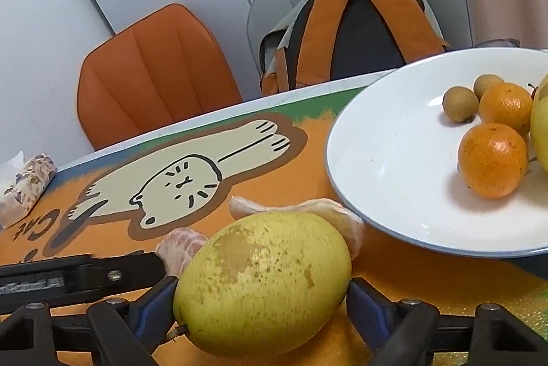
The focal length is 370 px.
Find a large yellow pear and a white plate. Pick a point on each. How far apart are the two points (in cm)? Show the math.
Large yellow pear: at (261, 288), depth: about 11.6 cm
White plate: at (393, 143), depth: about 24.4 cm
Offset in the image plane: about 11.2 cm
Depth offset = 24.4 - 11.6 = 12.8 cm
Straight-line distance = sqrt(offset in the image plane^2 + depth offset^2) = sqrt(11.2^2 + 12.8^2) = 17.0 cm
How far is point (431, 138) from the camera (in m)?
0.241
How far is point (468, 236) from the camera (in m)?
0.168
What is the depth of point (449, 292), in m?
0.162
